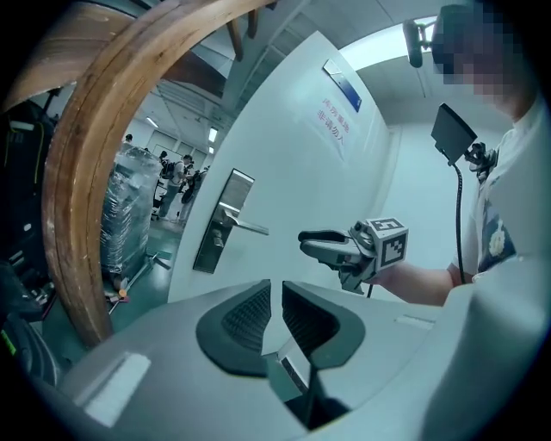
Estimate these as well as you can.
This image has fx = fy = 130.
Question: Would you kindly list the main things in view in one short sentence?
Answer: There is a white door with a metal handle, a curved wooden piece, a plastic-wrapped stack, a person with a hand-held gripper, a small mounted screen, and dark gripper jaws in front.

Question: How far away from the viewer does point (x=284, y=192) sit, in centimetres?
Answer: 41.3

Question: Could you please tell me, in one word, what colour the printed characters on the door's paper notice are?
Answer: Red

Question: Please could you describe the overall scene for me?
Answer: This is a wide-angle indoor view facing a white door with a lever handle, with a person on the right whose arm extends towards a hand-held device bearing black-and-white markers. On the left, a curved wooden piece stands in front of a larger room where a plastic-wrapped stack and some people can be seen. The dark jaws of the camera's own gripper are at the bottom centre.

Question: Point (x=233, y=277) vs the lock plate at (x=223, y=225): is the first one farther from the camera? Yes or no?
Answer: yes

